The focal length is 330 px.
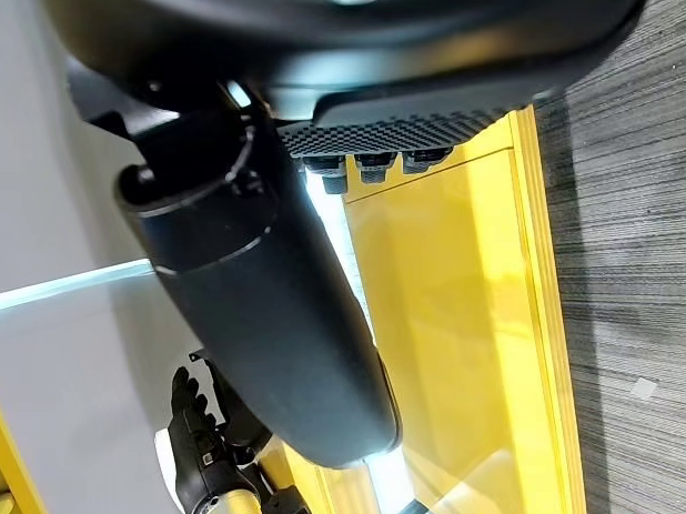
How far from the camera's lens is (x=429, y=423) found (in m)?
0.790

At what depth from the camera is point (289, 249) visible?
64 mm

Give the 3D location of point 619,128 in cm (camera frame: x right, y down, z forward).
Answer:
(42.9, -19.9, 53.2)

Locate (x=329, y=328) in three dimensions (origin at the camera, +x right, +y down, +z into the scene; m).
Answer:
(-0.003, 0.016, 0.074)

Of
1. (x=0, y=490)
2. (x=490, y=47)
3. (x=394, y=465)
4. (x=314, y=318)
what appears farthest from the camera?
(x=394, y=465)

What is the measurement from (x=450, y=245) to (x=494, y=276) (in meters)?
0.095

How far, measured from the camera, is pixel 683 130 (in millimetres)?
473

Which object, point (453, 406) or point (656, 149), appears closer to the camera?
point (656, 149)

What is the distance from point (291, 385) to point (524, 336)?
55.2 cm

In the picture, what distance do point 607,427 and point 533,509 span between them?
0.734 feet

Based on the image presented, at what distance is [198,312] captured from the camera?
0.065 m

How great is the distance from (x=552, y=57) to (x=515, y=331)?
0.573 m

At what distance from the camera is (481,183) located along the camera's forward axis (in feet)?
1.728

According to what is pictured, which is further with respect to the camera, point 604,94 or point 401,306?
point 401,306

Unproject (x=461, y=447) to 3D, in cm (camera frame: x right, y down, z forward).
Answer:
(25.7, 41.7, 72.0)

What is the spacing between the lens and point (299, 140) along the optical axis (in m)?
0.083

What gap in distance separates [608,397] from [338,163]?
799 mm

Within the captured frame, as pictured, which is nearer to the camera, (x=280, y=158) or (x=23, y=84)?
(x=280, y=158)

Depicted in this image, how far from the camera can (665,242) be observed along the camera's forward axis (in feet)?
1.712

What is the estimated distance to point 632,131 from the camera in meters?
0.521

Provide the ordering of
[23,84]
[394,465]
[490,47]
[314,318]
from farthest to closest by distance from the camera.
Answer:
[394,465]
[23,84]
[314,318]
[490,47]

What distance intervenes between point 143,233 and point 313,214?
0.031 metres

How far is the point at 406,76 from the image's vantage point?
50mm
